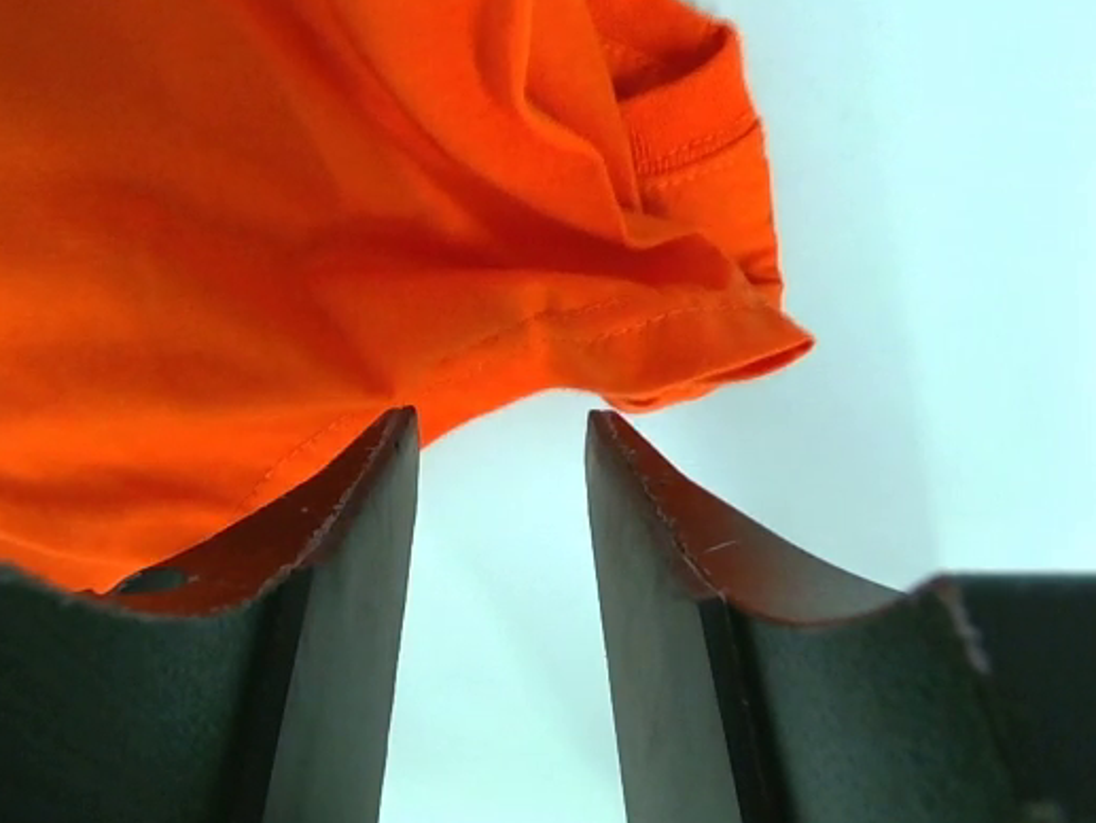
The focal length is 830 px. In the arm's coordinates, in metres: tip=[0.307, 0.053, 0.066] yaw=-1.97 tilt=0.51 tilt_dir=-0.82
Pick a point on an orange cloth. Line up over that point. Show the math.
Orange cloth: at (246, 136)
Spot straight below the gripper: (478, 358)
Offset right in the picture ~ -0.042 m
Offset up in the picture ~ 0.043 m
Picture right, in the arm's axes = (cos(yaw), sin(yaw)) = (cos(-1.97), sin(-1.97)) = (-0.389, -0.921)
Picture up, in the arm's axes = (-sin(yaw), cos(yaw)) = (0.921, -0.389)
Move = offset right * picture right + offset up * picture up = -0.042 * (-0.389, -0.921) + 0.043 * (0.921, -0.389) = (0.056, 0.022) m
Goal = tip + move = (0.307, 0.053) + (0.056, 0.022) = (0.363, 0.075) m
Length of the move = sqrt(0.056**2 + 0.022**2) = 0.060 m
Lined up before moving (within 0.02 m)? 0.060 >= 0.02, so no
